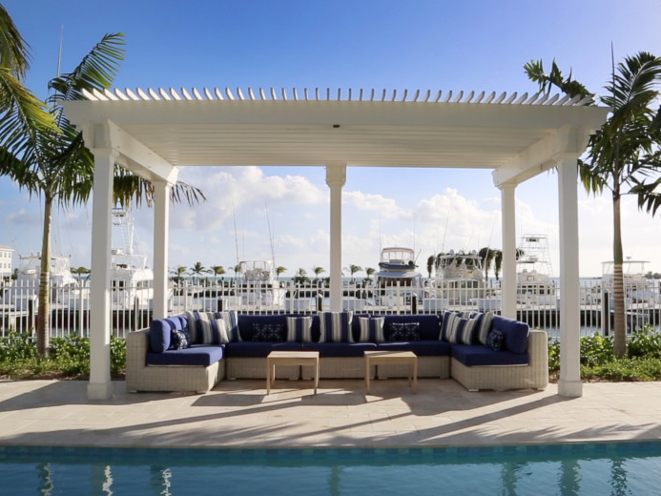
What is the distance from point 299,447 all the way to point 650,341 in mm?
7152

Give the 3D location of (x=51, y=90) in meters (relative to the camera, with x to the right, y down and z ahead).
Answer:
(-4.21, -2.39, 8.52)

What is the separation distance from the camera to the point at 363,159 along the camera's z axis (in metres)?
8.44

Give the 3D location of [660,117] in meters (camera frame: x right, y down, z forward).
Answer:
(4.96, -1.96, 8.21)

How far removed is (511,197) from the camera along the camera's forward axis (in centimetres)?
888

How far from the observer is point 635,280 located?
1092cm

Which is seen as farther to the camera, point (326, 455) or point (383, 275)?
point (383, 275)

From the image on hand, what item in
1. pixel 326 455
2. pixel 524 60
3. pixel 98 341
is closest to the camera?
pixel 326 455

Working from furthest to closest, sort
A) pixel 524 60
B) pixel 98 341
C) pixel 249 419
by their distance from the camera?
pixel 524 60
pixel 98 341
pixel 249 419

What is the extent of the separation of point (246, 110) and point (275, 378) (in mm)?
3634

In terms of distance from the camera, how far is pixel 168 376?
22.3 ft

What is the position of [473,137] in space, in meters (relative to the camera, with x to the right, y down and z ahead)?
(1.83, -1.41, 7.06)

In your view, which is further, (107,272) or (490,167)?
(490,167)

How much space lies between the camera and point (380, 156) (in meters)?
8.26

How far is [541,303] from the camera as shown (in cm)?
1182

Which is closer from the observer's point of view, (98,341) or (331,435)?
(331,435)

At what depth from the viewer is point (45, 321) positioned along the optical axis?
8.64 m

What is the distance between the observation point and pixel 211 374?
22.9ft

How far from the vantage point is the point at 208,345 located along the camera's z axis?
24.8 ft

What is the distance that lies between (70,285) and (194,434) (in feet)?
19.2

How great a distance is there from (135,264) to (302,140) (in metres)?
14.8

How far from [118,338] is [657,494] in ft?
26.6

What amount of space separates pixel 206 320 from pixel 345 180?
116 inches
